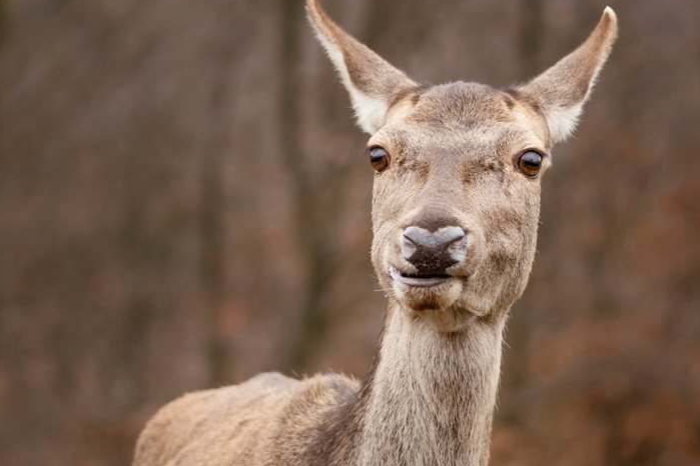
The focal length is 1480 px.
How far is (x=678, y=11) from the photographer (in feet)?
57.8

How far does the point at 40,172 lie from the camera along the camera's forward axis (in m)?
18.8

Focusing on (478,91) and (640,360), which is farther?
(640,360)

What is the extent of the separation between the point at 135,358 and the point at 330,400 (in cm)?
1109

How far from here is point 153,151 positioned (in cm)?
1889

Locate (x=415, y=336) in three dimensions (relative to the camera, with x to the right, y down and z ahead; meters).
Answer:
(0.30, 0.48, 6.82)

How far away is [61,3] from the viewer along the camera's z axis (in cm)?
1906

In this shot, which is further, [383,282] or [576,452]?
[576,452]

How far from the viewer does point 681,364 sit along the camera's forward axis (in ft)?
56.5

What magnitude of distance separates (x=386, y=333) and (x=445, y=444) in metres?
0.83

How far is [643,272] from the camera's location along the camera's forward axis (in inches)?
695

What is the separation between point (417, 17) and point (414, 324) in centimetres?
1249

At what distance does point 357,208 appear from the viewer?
18.8 m

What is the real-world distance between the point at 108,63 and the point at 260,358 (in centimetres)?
424

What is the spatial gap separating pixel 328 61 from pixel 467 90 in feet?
38.1

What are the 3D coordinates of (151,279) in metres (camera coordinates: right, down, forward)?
(-2.54, 0.60, 18.99)

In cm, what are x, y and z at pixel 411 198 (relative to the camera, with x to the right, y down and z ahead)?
(28, -16, 678)

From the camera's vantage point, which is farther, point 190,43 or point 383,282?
point 190,43

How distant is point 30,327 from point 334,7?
225 inches

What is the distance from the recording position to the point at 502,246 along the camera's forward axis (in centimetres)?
685

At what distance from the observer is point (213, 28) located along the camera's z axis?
1915cm
